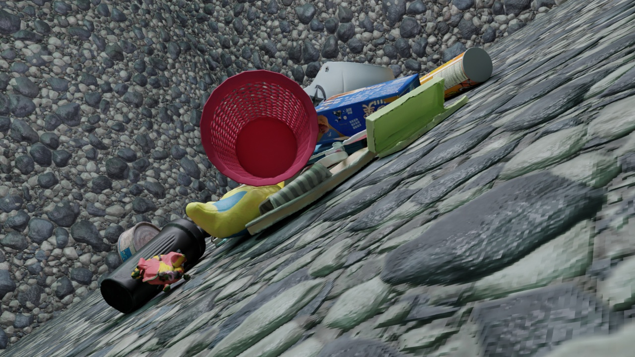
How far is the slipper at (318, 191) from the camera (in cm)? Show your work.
Opposite edges: (249, 233), (372, 152)
True span across the view ≈ 24.4 cm
Span in the image = sqrt((372 - 249)^2 + (233 - 152)^2) = 147 px
Focal length ≈ 460 px
Depth = focal length * true span / span in the image = 460 * 24.4 / 147 = 76.4 cm
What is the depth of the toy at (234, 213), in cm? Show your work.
Opposite edges: (187, 215), (284, 182)
True span across the view ≈ 19.3 cm
Span in the image = sqrt((284 - 187)^2 + (215 - 182)^2) = 102 px
Depth = focal length * true span / span in the image = 460 * 19.3 / 102 = 87.0 cm
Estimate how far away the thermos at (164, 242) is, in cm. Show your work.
Opposite edges: (110, 306), (199, 228)
True span across the view ≈ 22.0 cm
Span in the image = sqrt((199 - 110)^2 + (306 - 228)^2) = 118 px
Depth = focal length * true span / span in the image = 460 * 22.0 / 118 = 85.8 cm
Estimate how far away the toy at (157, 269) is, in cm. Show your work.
Opposite edges: (131, 273), (185, 261)
True span across the view ≈ 8.9 cm
Span in the image = sqrt((185 - 131)^2 + (273 - 261)^2) = 55 px
Depth = focal length * true span / span in the image = 460 * 8.9 / 55 = 74.4 cm
